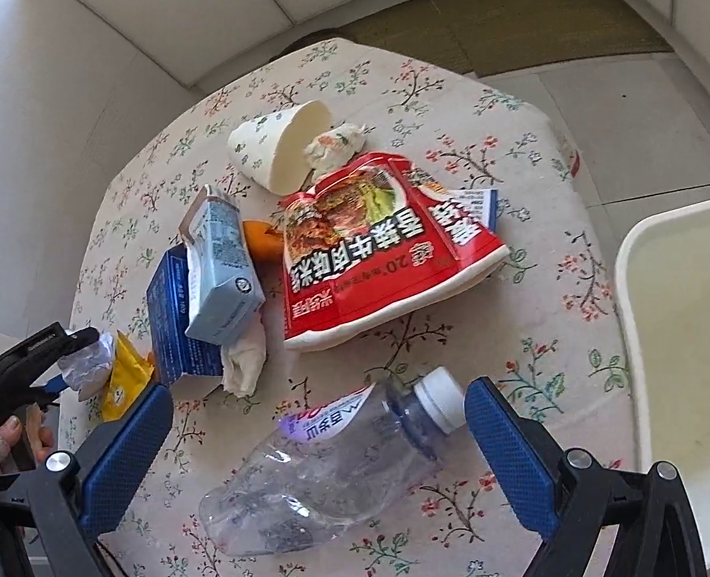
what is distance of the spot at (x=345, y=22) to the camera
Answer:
about 771 millimetres
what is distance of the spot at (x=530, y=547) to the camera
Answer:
about 141 millimetres
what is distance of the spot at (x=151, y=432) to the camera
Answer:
about 87 millimetres
